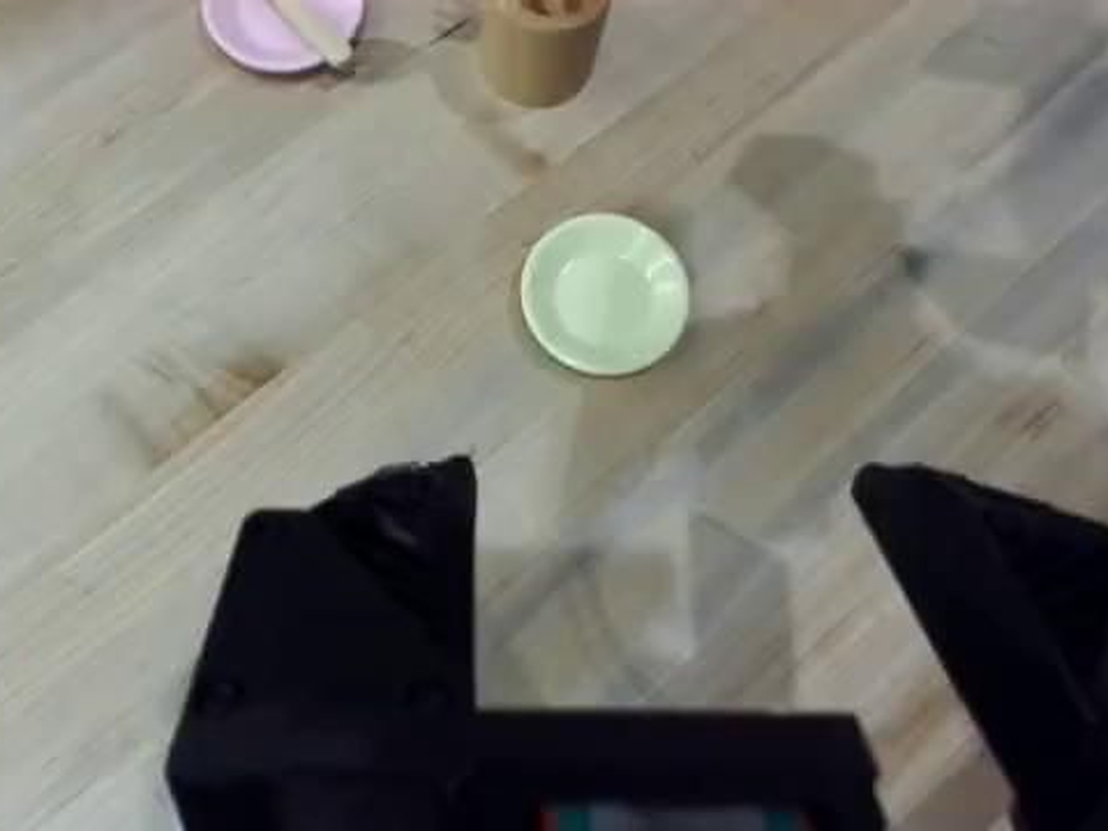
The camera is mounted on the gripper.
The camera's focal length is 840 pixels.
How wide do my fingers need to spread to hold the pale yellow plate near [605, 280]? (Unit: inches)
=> roughly 3.1 inches
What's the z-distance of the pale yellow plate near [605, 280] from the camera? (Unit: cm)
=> roughly 40.0 centimetres
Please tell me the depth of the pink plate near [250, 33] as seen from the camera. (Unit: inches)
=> roughly 16.5 inches
